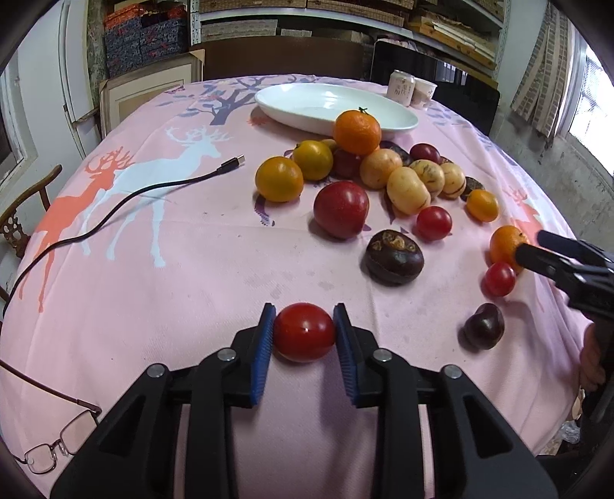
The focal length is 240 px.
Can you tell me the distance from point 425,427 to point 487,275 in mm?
128

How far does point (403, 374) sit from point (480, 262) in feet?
0.550

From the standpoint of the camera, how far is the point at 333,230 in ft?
0.523

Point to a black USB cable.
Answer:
(134, 192)

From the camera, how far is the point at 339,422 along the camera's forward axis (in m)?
0.095

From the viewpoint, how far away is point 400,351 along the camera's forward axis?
0.397 ft

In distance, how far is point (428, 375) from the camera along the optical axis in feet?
0.226

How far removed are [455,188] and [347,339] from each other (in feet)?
0.699

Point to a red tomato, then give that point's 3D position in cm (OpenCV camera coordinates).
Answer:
(303, 334), at (0.0, 3.6, 10.0)

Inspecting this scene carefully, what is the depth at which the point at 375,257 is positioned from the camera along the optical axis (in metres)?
0.144

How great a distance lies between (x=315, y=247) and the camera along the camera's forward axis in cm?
16.5

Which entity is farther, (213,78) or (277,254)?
(213,78)

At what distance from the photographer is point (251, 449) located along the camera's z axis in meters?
0.082

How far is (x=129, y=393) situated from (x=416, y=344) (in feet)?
0.472

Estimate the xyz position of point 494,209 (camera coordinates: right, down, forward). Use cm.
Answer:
(20.6, -4.6, 18.9)

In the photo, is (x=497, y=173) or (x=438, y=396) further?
(x=497, y=173)

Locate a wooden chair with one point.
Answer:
(44,182)

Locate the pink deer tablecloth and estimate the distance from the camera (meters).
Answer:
(173, 269), 0.141 meters

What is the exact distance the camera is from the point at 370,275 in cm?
15.3

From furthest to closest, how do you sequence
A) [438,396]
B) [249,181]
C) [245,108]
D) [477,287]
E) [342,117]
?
[245,108], [249,181], [342,117], [477,287], [438,396]

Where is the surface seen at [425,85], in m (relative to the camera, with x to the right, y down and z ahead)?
(0.308, -0.423, 0.424)
